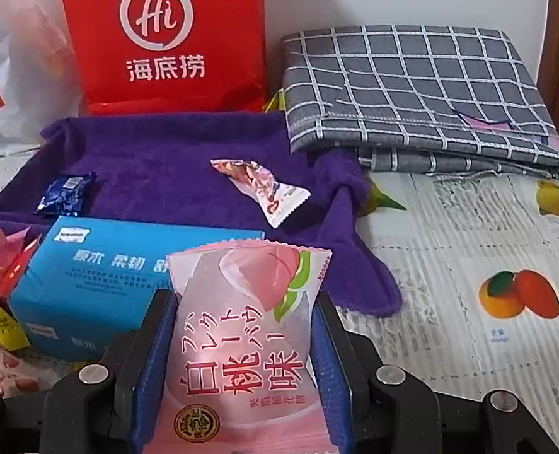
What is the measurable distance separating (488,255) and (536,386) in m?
0.128

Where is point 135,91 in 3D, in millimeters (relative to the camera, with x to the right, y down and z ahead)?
(-171, -161, 422)

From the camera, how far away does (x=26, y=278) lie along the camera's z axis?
0.210 meters

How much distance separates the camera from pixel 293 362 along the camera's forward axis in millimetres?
97

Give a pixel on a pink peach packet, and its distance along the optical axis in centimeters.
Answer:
(244, 340), 9.9 centimeters

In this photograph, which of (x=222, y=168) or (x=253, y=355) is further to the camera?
(x=222, y=168)

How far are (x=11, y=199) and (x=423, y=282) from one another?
0.386 metres

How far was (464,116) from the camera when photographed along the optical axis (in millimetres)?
397

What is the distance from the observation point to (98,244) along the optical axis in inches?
9.11

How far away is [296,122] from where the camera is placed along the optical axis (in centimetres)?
37.2

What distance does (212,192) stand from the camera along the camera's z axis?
0.365 meters

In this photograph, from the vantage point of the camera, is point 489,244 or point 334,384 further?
point 489,244

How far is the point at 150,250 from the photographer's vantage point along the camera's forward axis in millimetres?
229

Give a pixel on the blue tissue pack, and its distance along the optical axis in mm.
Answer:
(109, 277), 212 mm

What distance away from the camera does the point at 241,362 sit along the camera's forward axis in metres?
0.096

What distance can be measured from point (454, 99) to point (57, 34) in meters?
0.524

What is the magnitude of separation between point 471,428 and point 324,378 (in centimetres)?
3.9

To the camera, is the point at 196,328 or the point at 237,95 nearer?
the point at 196,328

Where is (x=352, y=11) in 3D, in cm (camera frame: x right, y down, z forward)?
(10.8, -29.5, 47.4)
